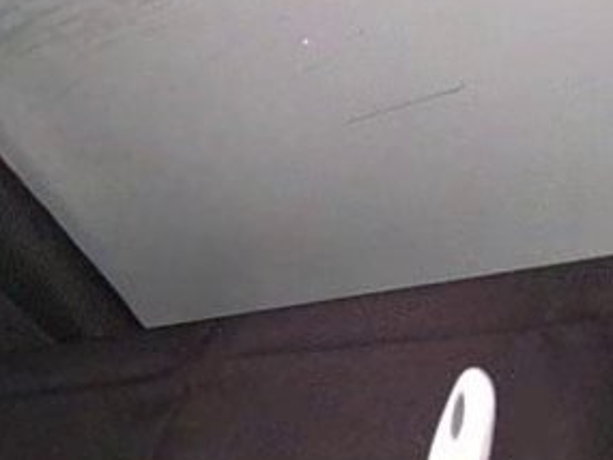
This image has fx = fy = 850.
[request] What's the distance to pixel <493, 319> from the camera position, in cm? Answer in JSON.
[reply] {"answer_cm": 43.2}
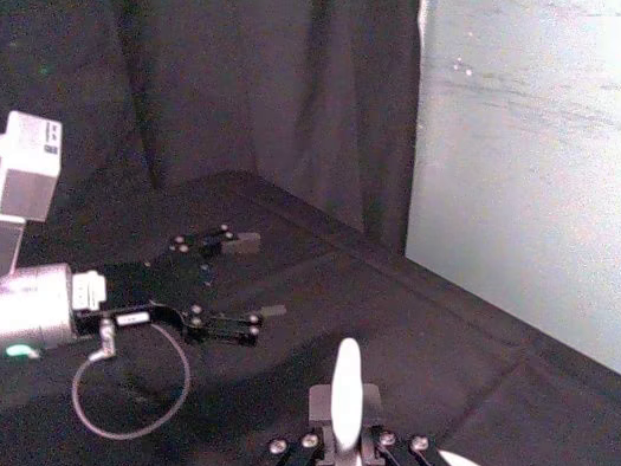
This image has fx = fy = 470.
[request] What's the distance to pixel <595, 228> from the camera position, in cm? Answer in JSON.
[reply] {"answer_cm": 69.0}
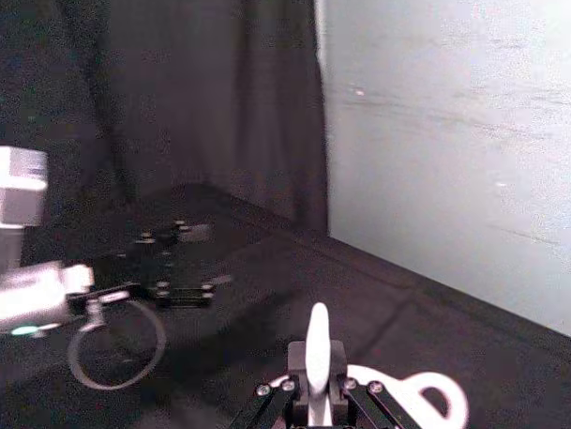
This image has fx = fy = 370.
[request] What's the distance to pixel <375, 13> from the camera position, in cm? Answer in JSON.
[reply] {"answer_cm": 72.5}
